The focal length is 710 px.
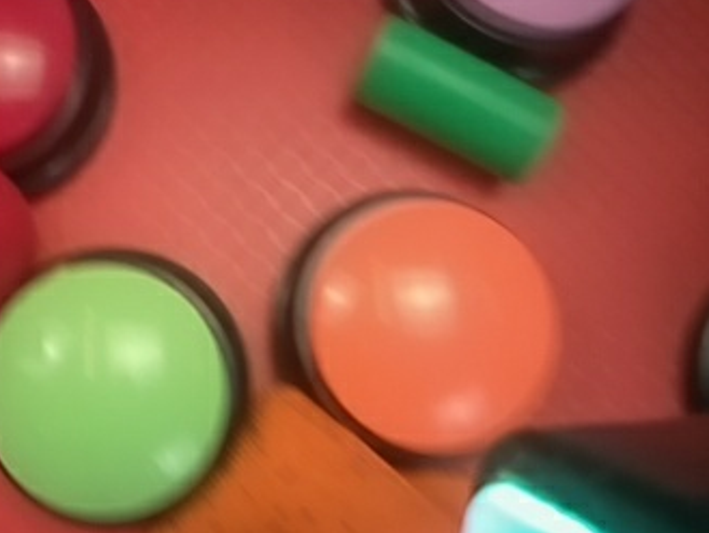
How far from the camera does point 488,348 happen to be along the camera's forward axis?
21.3cm

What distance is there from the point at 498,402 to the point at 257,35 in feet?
0.47

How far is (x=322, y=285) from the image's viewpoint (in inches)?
8.15

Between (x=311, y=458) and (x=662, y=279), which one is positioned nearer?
(x=311, y=458)

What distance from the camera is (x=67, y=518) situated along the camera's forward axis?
191mm

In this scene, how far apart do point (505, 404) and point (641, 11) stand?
15.9cm

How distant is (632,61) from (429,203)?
0.11 meters

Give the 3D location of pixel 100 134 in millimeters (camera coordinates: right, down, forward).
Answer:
(-82, -44, 225)

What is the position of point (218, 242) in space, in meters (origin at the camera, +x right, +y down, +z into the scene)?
(-0.044, -0.008, 0.232)

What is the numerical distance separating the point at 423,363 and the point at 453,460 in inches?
1.56

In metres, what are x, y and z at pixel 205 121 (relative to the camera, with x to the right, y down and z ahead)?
(-0.049, -0.049, 0.237)

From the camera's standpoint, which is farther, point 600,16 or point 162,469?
point 600,16

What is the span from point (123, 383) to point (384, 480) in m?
0.08

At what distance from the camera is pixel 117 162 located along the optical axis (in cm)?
22.9

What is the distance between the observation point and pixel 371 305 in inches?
8.17

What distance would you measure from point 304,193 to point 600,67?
11.6cm

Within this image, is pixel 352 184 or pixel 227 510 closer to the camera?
pixel 227 510

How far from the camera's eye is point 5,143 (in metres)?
0.19

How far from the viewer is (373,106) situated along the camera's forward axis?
0.778ft

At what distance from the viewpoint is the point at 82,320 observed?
0.19 metres

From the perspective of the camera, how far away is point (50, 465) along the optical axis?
0.18 metres
